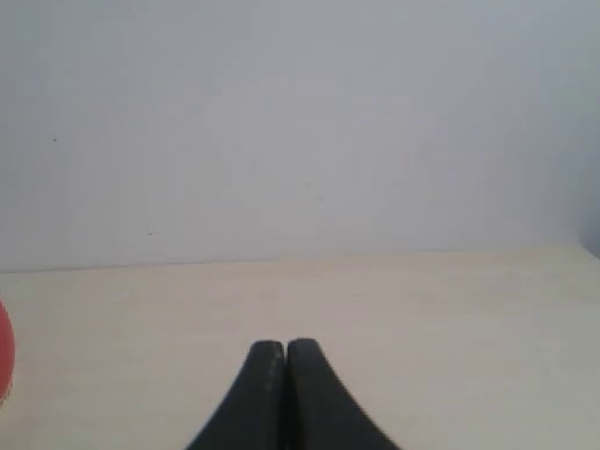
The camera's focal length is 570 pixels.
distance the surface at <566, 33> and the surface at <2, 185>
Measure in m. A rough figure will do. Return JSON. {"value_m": 0.67}
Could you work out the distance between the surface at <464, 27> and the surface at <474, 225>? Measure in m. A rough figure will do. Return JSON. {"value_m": 0.25}
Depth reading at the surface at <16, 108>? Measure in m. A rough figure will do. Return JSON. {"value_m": 0.64}
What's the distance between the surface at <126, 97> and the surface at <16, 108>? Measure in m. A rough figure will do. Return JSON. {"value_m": 0.12}
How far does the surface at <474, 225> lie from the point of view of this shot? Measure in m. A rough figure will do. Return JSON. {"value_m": 0.75}
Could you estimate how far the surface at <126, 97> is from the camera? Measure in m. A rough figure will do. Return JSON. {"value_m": 0.64}
